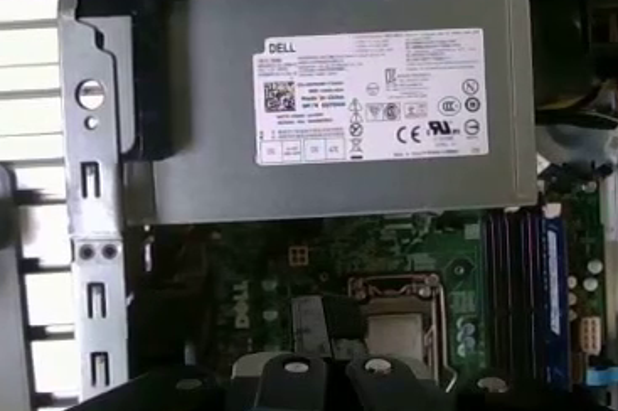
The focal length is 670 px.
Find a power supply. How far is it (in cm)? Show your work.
Pixel: (335, 120)
Endpoints: (171, 103), (531, 93)
Span in pixels = sqrt((531 - 171)**2 + (103 - 93)**2) = 360 px
Physical span ~ 12.1 cm
Distance = focal length * physical span / span in pixels = 670 * 12.1 / 360 = 22.5 cm
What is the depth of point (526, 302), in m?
0.361
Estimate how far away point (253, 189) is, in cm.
22.4
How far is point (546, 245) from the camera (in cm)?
35.2
